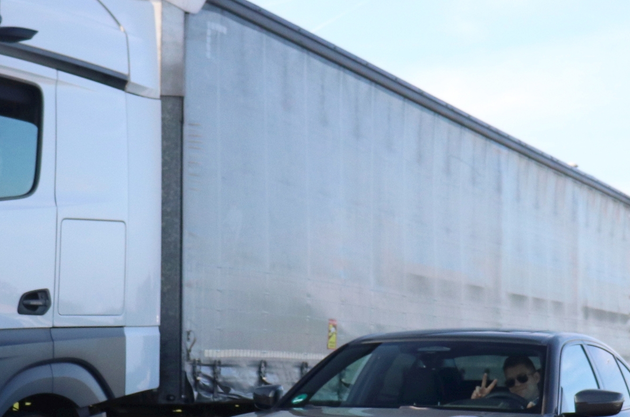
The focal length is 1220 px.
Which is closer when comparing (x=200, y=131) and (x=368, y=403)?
(x=368, y=403)

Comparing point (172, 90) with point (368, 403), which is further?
point (172, 90)

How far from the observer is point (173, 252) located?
8.22 meters

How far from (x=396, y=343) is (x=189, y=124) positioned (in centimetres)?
233

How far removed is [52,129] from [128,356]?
1.54 meters

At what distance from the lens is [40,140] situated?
7.21m

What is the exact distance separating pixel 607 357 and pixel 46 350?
11.7 ft

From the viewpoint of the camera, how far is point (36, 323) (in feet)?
23.0

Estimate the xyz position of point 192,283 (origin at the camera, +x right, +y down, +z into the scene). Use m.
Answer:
(-0.84, 0.51, 8.33)

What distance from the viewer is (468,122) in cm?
1303

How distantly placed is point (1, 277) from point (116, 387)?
1208mm

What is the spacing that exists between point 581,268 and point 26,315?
10.9m

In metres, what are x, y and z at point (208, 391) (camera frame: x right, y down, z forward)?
(-0.74, 1.28, 8.42)

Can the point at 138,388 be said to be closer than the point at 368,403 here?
No

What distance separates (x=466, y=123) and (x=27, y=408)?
7047 millimetres

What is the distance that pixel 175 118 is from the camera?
8.40 metres

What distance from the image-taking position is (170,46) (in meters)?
8.44

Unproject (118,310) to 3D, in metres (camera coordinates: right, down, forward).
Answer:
(-1.25, 0.65, 7.66)

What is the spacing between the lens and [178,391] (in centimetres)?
813

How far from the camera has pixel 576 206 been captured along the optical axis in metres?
16.6

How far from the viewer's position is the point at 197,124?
8.53 m
